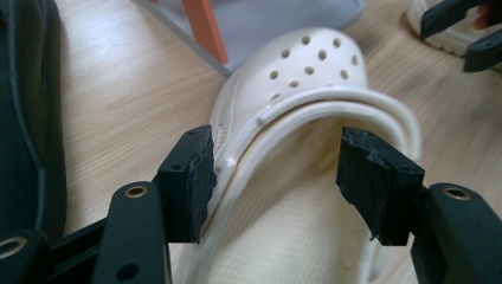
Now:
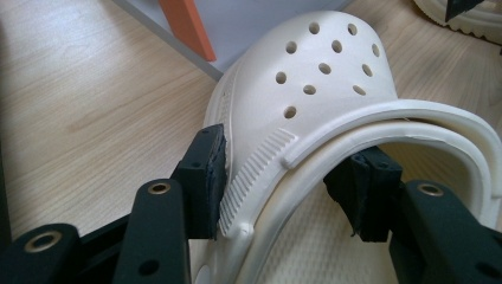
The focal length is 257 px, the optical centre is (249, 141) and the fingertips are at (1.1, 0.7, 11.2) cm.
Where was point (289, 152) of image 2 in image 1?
[264, 113]
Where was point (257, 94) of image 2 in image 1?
[254, 85]
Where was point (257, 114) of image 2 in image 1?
[251, 98]
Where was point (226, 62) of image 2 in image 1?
[237, 64]
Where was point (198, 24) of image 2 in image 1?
[216, 32]
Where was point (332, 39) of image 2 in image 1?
[319, 49]
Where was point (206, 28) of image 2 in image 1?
[222, 36]
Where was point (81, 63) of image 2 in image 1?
[121, 58]
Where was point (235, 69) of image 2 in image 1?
[241, 68]
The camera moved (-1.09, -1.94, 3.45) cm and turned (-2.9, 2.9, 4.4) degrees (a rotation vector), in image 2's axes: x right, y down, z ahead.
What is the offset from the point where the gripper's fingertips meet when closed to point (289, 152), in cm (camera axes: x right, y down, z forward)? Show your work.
Same point in image 1: (264, 113)
Lens distortion: small
Without the rotation = (264, 113) rotated by (2.9, -2.9, -4.4) degrees = (248, 99)
Shift in y = 99 - 152 = -53 px
Pixels from centre = 99 - 141 = -42 px
Depth = (focal length · move down - pixels from centre · move ahead) / shift = (257 · (-1.94) - (-42) · 3.45) / (-53) = (-498.58 - (-144.9)) / (-53) = -353.68 / (-53) = 6.7 cm
Right of the camera = (x - centre x) · depth / focal length = (289 - 249) · 6.7 / 257 = 1.0 cm
Down from the camera = (y - centre y) · depth / focal length = (152 - 141) · 6.7 / 257 = 0.3 cm
From the fingertips = (right, down, depth) - fingertips = (1.0, 0.3, 6.7) - (1.1, 0.7, 11.2) = (-0.1, -0.4, -4.5) cm
Would closing now pinch that exact spot? maybe
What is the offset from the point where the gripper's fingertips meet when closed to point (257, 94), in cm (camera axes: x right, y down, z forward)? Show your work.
Same point in image 1: (254, 85)
Lens distortion: small
Without the rotation = (254, 85) rotated by (2.9, -2.9, -4.4) degrees = (236, 71)
Shift in y = 71 - 94 = -23 px
Pixels from centre = 71 - 141 = -70 px
Depth = (focal length · move down - pixels from centre · move ahead) / shift = (257 · (-1.94) - (-70) · 3.45) / (-23) = (-498.58 - (-241.5)) / (-23) = -257.08 / (-23) = 11.2 cm
Right of the camera = (x - centre x) · depth / focal length = (257 - 249) · 11.2 / 257 = 0.3 cm
Down from the camera = (y - centre y) · depth / focal length = (94 - 141) · 11.2 / 257 = -2.0 cm
From the fingertips = (right, down, depth) - fingertips = (0.3, -2.0, 11.2) - (1.1, 0.7, 11.2) = (-0.8, -2.7, 0.0) cm
Would closing now pinch that exact spot? no
